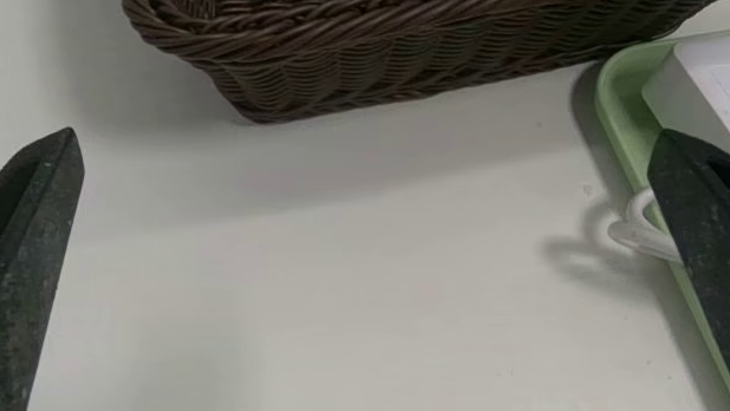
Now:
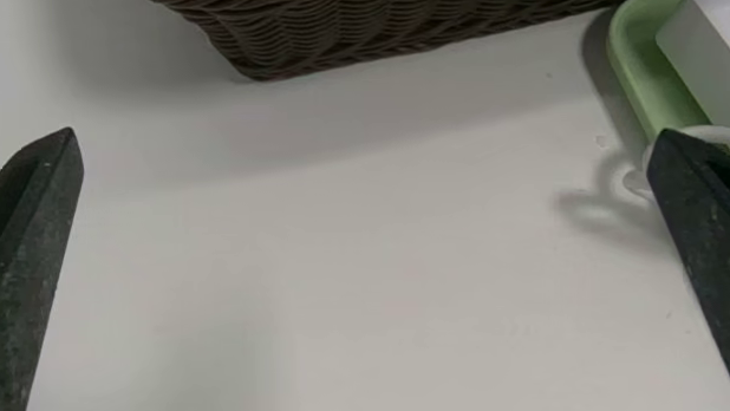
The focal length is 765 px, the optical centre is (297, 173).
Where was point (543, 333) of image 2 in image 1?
[530, 376]
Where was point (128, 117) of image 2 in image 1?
[133, 155]
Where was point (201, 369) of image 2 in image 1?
[199, 404]
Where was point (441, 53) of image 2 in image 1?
[436, 101]
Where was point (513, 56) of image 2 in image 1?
[505, 105]
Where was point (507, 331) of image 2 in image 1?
[495, 373]
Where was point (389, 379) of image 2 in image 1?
out of view
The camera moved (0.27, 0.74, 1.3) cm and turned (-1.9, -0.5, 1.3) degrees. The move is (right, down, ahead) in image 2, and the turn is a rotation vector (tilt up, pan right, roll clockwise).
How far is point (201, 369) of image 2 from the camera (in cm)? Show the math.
In image 1: (199, 404)
Lens distortion: small
With the camera's turn undone = (199, 404) rotated by (1.9, 0.5, -1.3) degrees = (212, 378)
Parallax in x = 212 - 201 = 11 px
Pixels from centre = 212 - 297 = -85 px
Depth = (focal length × move right - pixels from centre × move ahead) / parallax = (765 × 0.27 - (-85) × 1.3) / 11 = (206.55 - (-110.5)) / 11 = 317.05 / 11 = 28.8 cm
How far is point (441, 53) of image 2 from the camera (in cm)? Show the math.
In image 1: (436, 101)
Lens distortion: small
With the camera's turn undone = (436, 101) rotated by (1.9, 0.5, -1.3) degrees = (441, 72)
Parallax in y = 72 - 53 = 19 px
Pixels from centre = 72 - 173 = -101 px
Depth = (focal length × move down - pixels from centre × move ahead) / parallax = (765 × 0.74 - (-101) × 1.3) / 19 = (566.1 - (-131.3)) / 19 = 697.4 / 19 = 36.7 cm
